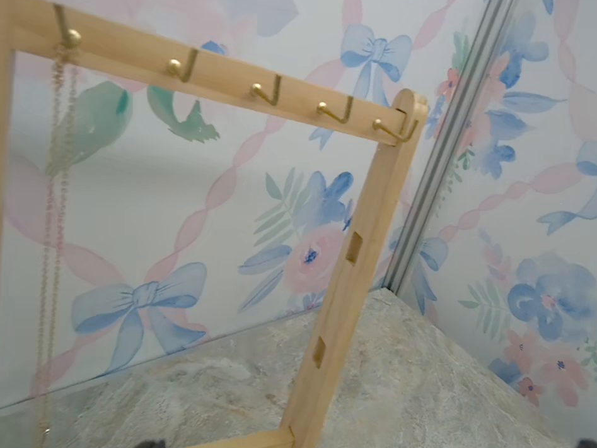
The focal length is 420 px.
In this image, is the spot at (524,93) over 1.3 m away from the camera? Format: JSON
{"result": false}
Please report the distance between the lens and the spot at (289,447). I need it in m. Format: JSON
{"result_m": 0.358}
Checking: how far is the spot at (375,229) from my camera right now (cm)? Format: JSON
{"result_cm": 29.1}
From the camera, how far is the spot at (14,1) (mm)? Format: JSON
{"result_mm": 180}
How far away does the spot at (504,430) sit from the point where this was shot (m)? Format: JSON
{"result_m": 0.557}
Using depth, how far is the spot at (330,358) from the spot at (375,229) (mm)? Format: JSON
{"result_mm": 101}
